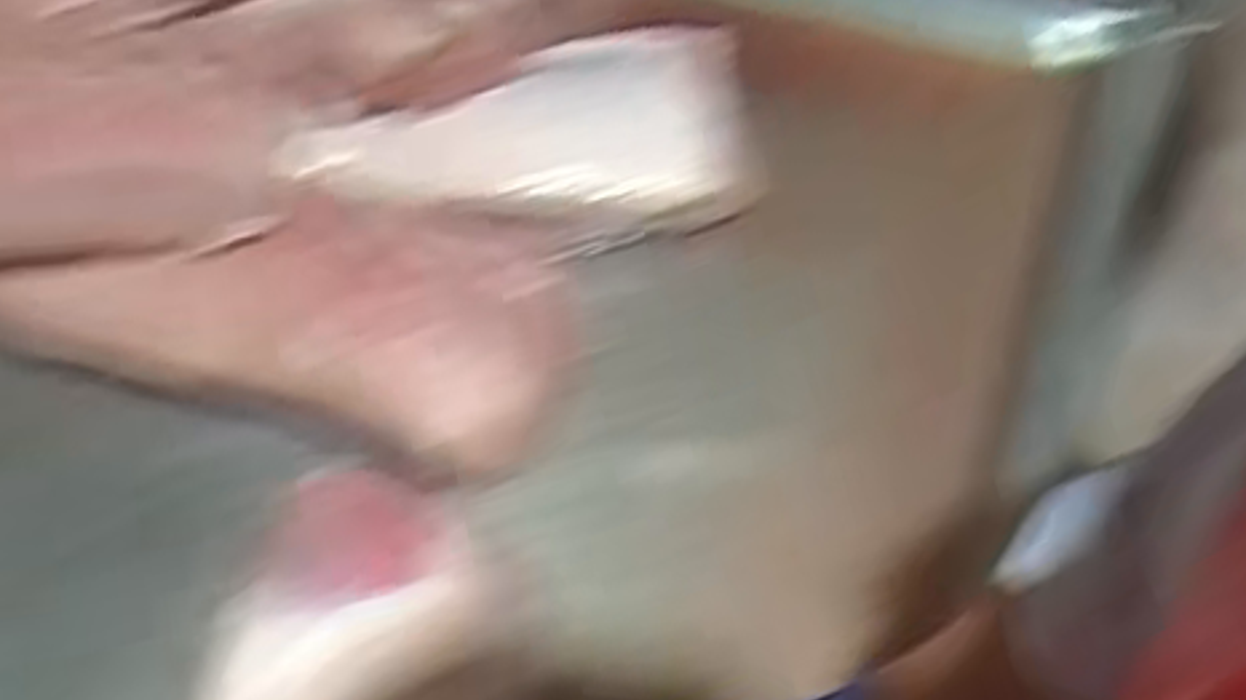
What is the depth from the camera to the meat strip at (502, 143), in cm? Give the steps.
Edges: (284, 143), (752, 143)
Actual span across the view ≈ 27.3 cm
Apparent span = 752 − 284 = 468 px
Focal length ≈ 1630 px
Depth = focal length × actual span / apparent span = 1630 × 27.3 / 468 = 95.1 cm
